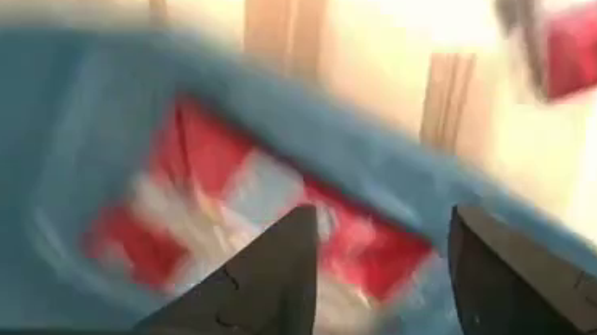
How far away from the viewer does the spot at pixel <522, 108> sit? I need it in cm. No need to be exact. 26 centimeters.
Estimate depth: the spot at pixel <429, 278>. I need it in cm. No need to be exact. 29 centimeters.
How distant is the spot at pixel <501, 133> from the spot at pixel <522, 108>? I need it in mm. 17 millimeters.
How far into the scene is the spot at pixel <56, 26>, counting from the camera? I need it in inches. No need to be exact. 10 inches.
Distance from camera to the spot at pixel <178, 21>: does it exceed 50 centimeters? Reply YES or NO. NO.
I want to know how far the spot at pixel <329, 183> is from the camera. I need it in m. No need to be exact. 0.27 meters.
